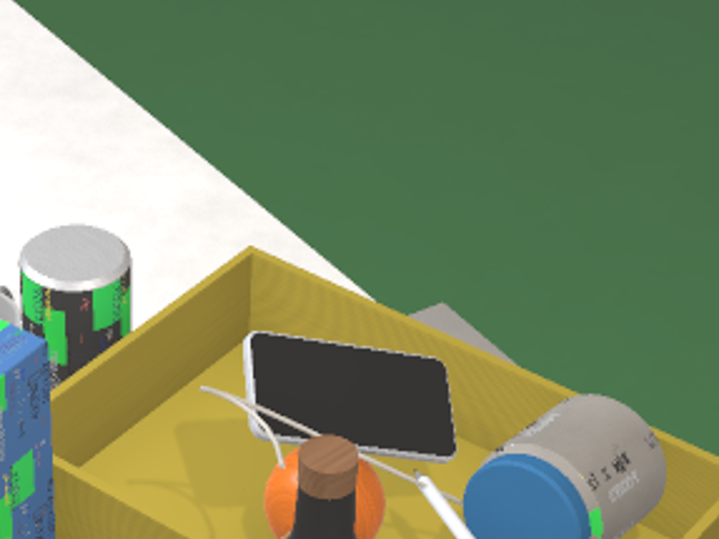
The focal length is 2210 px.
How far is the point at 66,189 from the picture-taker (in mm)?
1709

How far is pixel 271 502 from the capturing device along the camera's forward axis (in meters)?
1.349

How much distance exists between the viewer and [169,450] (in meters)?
1.456

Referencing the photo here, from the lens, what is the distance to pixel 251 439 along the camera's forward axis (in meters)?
1.470

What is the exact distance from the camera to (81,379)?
1398mm

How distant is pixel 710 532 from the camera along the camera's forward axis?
132.7 cm
